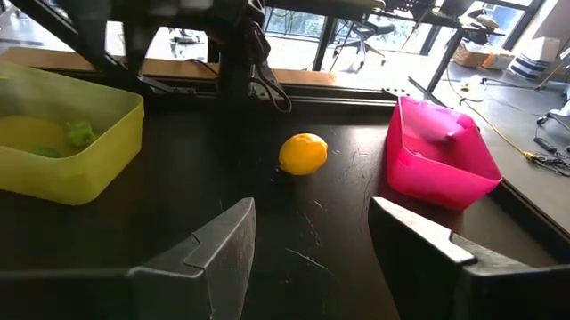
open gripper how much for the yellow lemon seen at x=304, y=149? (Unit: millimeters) 57 millimeters.
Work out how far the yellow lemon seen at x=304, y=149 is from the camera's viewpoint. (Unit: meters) 0.348 meters.
